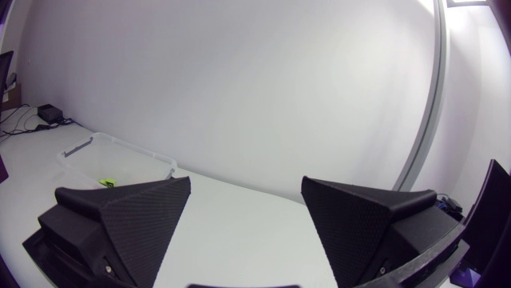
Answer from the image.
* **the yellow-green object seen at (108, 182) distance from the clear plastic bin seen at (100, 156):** 83 mm.
